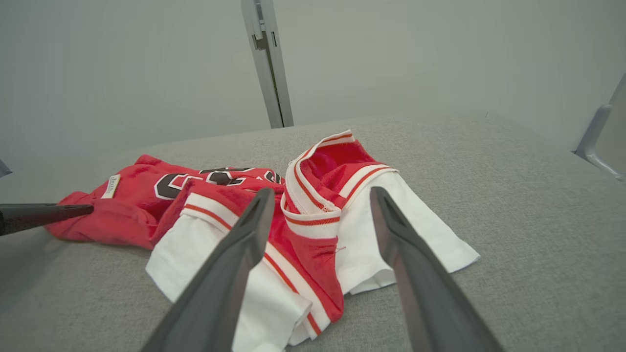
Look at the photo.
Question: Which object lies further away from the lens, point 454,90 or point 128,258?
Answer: Point 454,90

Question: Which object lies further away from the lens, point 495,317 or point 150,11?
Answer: Point 150,11

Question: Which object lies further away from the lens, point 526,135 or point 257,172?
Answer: Point 526,135

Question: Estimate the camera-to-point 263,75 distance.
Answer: 66.9 cm

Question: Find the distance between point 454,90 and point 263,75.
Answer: 55.4 cm

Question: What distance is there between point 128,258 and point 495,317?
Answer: 30.7 cm

